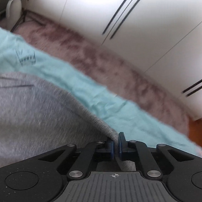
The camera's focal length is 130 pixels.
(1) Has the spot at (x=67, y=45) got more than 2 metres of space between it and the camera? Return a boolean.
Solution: false
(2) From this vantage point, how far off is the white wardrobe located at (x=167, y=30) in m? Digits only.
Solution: 0.704
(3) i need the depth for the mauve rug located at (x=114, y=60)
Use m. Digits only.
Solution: 1.034
